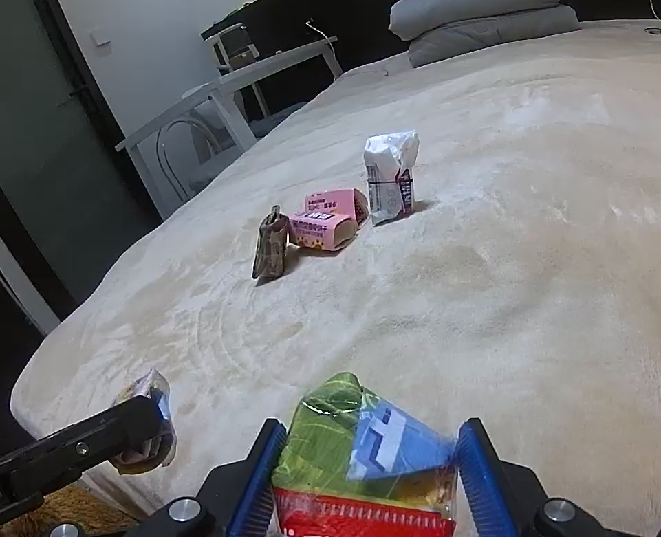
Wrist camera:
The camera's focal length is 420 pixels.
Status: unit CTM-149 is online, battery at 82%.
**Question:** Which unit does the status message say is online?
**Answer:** The unit that is online is CTM-149.

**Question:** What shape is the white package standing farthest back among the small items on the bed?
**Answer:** Roughly a rectangular block

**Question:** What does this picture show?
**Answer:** A gripper holds a colorful packet over a bed with a cream cover, where several other small packages are lying.

**Question:** Along the viewing direction, how far away is the snack packet at (368, 532)? Answer in a sentence.
**Answer:** The snack packet at (368, 532) has a depth from the camera of 3.1 inches.

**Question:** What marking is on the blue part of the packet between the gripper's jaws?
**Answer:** It has a pale, blocky white marking on it.

